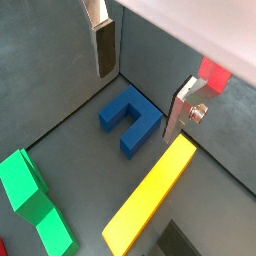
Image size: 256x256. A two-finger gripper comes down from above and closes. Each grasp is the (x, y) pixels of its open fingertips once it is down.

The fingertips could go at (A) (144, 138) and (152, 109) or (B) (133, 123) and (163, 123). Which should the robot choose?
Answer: B

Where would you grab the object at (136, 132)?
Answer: [[126, 124], [149, 100]]

